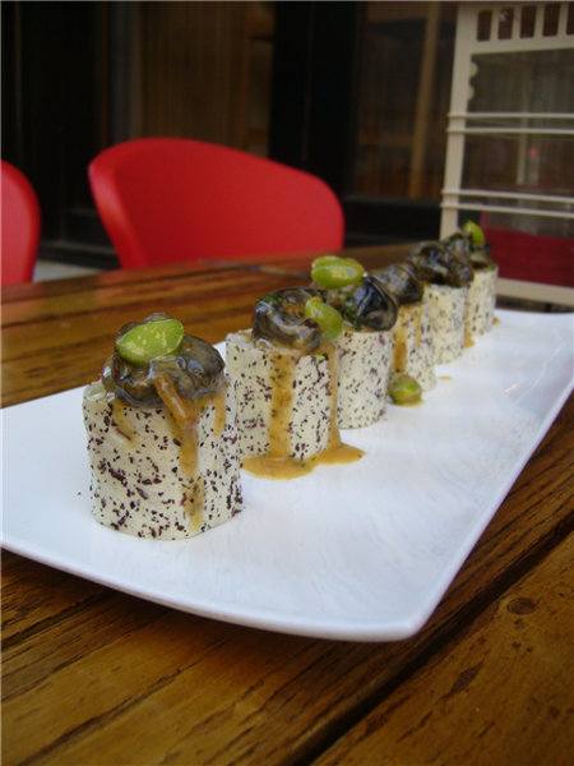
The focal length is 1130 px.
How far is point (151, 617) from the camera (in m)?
0.218
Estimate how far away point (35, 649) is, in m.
0.206
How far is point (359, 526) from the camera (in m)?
0.248
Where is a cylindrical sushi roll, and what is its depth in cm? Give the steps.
Position in the image: (162, 434)
Edge pixels: (157, 314), (167, 539)
Span in pixels = √((167 - 157)² + (539 - 314)²) = 225 px
True span ≈ 4.9 cm
Depth = focal length × true span / span in pixels = 1130 × 4.9 / 225 = 24.6 cm
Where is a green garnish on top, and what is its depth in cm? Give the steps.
Position in the image: (151, 341)
Edge pixels: (117, 351), (184, 330)
Span in pixels = √((184 - 117)² + (351 - 330)²) = 70 px
True span ≈ 1.5 cm
Depth = focal length × true span / span in pixels = 1130 × 1.5 / 70 = 24.2 cm
